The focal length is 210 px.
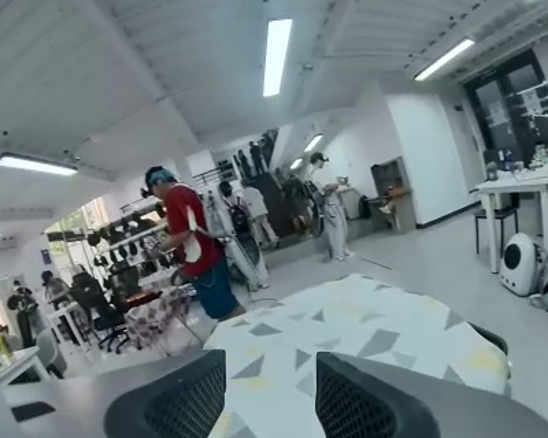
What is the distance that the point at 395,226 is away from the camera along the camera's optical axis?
3.405 m

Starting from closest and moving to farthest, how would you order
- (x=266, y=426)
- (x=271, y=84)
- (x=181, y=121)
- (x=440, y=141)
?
(x=266, y=426), (x=271, y=84), (x=181, y=121), (x=440, y=141)

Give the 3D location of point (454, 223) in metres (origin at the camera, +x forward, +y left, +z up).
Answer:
(2.790, -2.939, 0.019)

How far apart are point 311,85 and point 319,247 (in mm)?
2776

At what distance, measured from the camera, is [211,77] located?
2.332 metres

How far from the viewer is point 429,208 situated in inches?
123.30

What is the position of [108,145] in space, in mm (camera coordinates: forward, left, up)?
(2661, 2509, 1212)

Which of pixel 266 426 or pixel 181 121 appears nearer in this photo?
pixel 266 426

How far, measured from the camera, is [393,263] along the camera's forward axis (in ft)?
7.413

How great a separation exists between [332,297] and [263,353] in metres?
0.305

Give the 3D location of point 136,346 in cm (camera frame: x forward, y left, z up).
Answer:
(197.4, 173.5, -154.3)

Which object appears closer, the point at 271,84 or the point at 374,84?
the point at 271,84

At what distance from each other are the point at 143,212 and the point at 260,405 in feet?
11.940

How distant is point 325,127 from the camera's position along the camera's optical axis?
5193 millimetres

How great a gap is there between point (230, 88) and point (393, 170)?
2947mm

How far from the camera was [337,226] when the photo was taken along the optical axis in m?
2.983

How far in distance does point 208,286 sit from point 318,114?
384.9 centimetres

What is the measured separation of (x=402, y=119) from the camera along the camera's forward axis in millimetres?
3131

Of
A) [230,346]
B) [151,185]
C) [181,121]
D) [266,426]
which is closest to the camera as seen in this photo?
[266,426]

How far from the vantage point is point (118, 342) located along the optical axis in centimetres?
214.9

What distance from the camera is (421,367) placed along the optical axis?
26.4cm

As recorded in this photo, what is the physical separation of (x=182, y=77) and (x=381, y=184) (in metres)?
3.689

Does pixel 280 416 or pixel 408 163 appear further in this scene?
pixel 408 163
